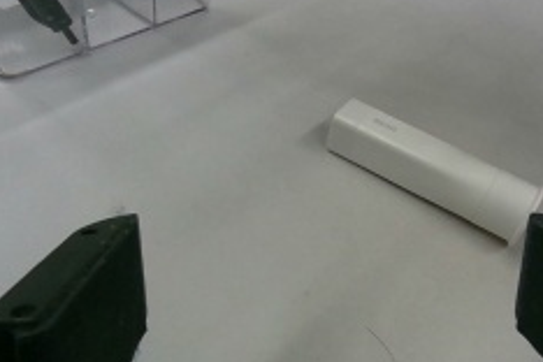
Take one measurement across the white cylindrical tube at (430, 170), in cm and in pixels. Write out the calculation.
Physical size ≈ 2.5 cm
Endpoints: (419, 196), (444, 141)
Apparent size = √((444 - 419)² + (196 - 141)²) = 60 px
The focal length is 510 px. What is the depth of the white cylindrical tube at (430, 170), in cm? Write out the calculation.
Depth = focal length × physical size / apparent size = 510 × 2.5 / 60 = 21.2 cm
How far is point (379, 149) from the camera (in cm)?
21.0
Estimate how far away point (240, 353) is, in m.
0.157
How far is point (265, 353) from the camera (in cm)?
15.9
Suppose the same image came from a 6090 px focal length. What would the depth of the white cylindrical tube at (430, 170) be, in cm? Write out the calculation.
Depth = focal length × physical size / apparent size = 6090 × 2.5 / 60 = 253.8 cm
